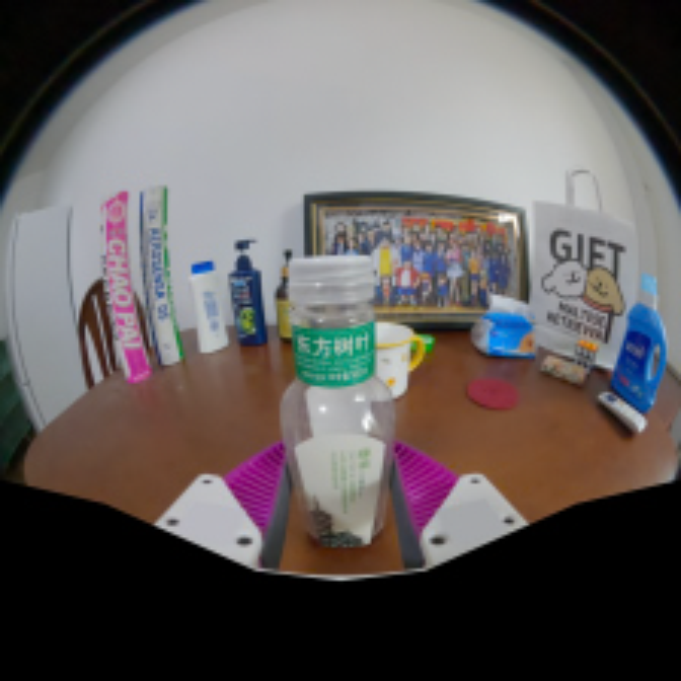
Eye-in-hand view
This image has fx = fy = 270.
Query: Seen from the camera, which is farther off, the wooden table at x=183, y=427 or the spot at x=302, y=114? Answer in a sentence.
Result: The spot at x=302, y=114 is the farther one.
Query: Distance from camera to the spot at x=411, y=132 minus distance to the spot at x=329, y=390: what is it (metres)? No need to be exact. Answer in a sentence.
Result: The spot at x=411, y=132 is farther by 0.45 metres.
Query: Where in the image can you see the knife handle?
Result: I don't see the knife handle anywhere in the frame.
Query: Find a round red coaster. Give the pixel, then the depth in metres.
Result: x=497, y=393, 0.35 metres
